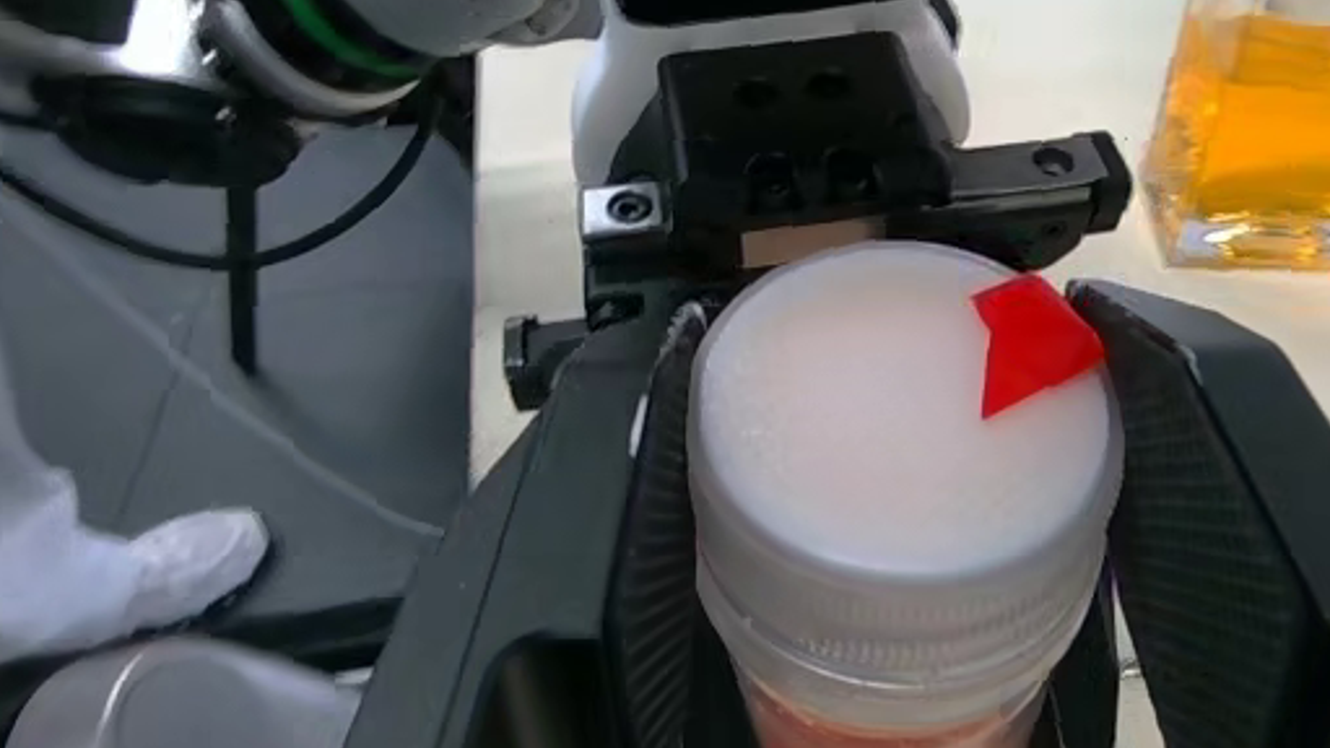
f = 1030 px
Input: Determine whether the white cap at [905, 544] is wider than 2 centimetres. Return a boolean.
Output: true
